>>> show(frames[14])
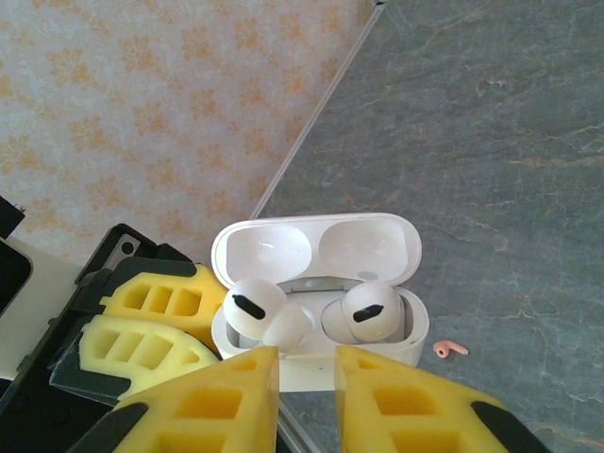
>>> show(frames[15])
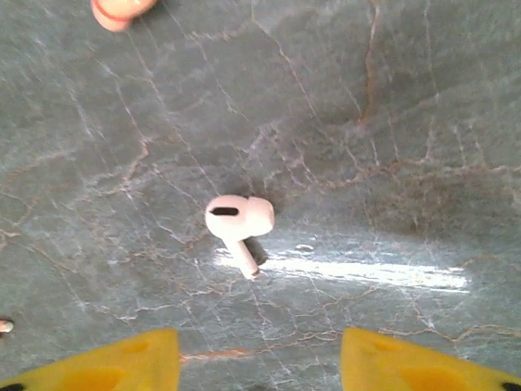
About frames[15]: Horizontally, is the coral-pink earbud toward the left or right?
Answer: Left
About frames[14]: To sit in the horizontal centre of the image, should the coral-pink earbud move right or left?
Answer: Left
